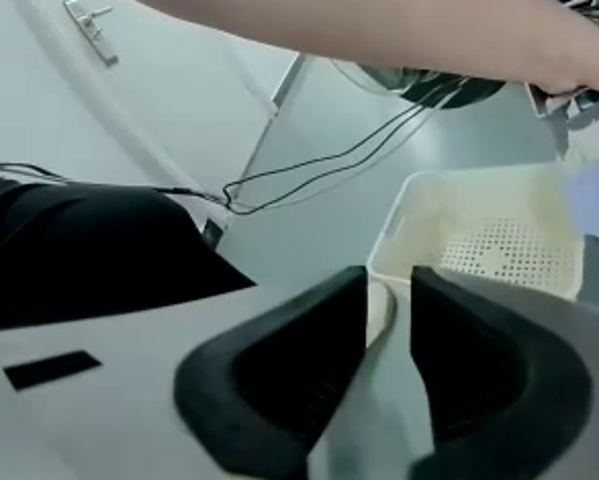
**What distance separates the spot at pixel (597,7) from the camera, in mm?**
103 millimetres

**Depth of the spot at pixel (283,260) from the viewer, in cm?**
106.5 centimetres

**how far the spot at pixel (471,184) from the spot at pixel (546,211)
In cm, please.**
16.2 centimetres

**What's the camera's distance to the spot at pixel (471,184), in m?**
0.558 metres

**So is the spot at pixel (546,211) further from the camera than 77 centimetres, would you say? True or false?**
False

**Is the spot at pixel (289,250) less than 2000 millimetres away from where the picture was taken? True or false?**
True

